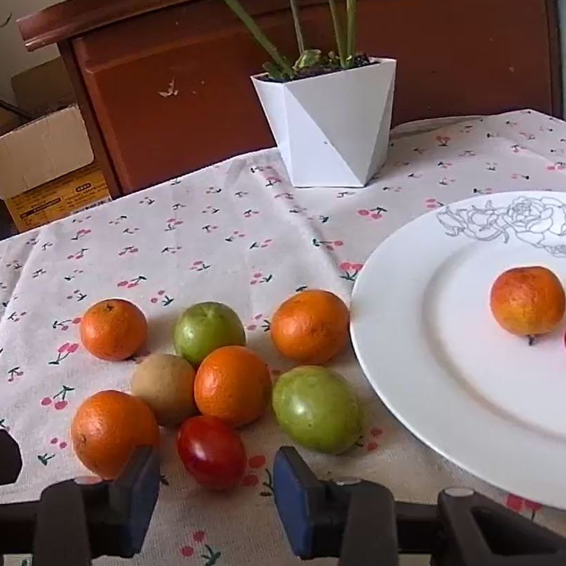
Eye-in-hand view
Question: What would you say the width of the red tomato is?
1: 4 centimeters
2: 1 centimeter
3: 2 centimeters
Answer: 3: 2 centimeters

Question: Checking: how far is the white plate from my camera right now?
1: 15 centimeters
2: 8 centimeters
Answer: 1: 15 centimeters

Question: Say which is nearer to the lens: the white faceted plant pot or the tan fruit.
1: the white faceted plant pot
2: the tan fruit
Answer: 2: the tan fruit

